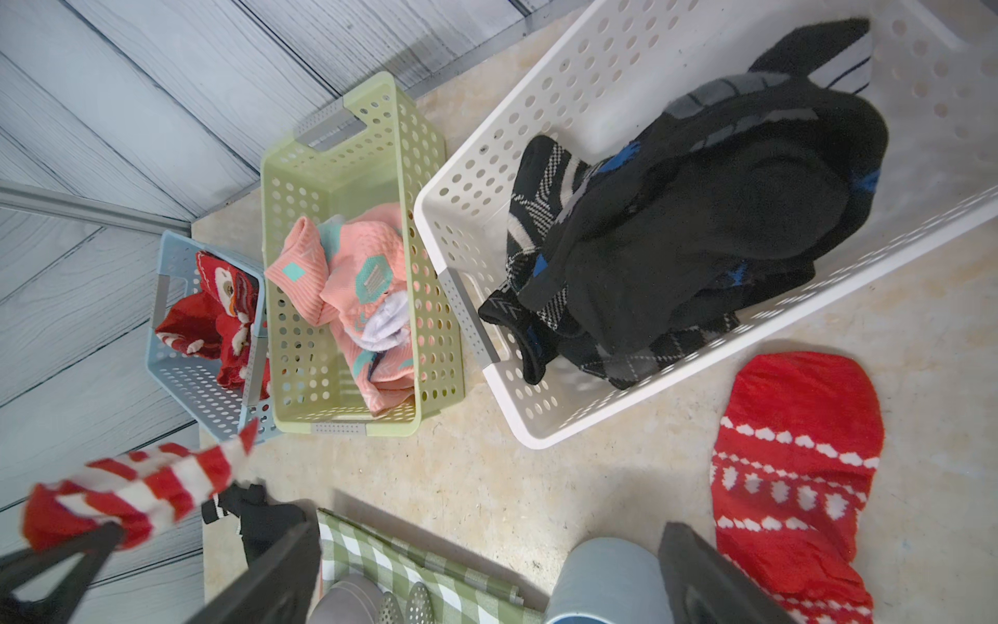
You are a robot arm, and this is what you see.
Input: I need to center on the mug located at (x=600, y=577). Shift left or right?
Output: right
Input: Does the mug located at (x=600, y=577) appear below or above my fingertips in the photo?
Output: below
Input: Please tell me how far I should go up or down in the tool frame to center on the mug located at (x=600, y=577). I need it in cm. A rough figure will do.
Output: 17 cm down
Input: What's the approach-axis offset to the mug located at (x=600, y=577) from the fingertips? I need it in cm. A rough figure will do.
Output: 9 cm
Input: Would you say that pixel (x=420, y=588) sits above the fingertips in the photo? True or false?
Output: false
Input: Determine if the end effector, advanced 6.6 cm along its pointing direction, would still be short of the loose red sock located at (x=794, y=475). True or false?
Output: true
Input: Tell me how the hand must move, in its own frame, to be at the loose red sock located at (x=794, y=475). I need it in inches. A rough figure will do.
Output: 8 in right; 4 in down; 4 in forward
